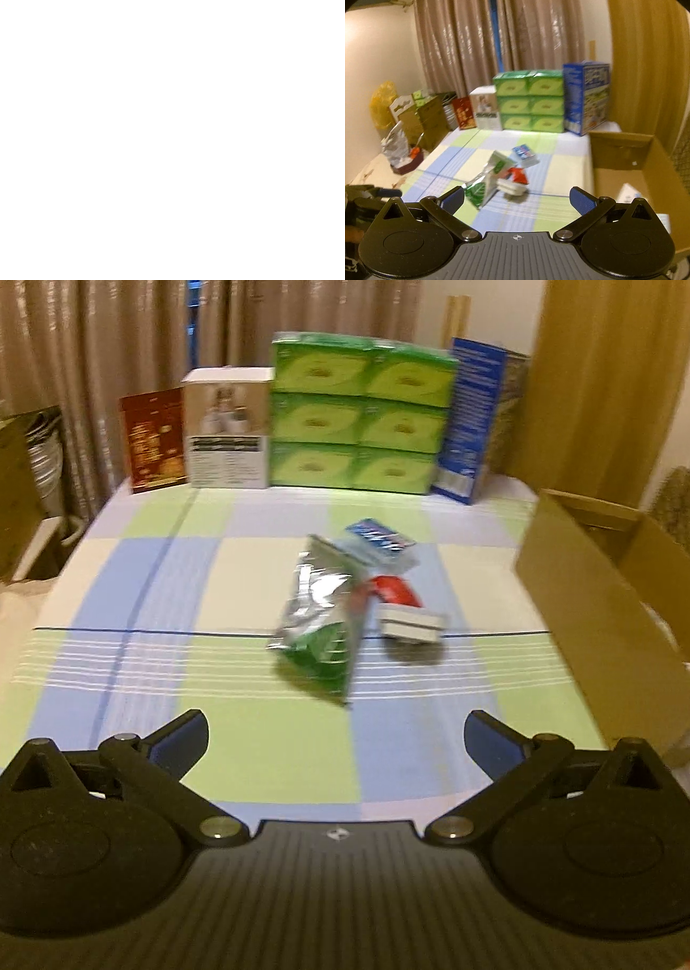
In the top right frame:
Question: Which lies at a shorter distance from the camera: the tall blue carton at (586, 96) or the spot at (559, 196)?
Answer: The spot at (559, 196).

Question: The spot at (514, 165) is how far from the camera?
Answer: Roughly 495 mm.

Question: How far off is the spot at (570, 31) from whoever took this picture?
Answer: Roughly 1082 mm.

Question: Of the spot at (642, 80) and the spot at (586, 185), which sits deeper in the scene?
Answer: The spot at (642, 80).

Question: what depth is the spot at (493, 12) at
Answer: Roughly 1075 mm.

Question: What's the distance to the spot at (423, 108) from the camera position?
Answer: Roughly 1109 mm.

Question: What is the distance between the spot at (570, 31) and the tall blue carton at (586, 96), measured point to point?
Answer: Roughly 1054 mm.

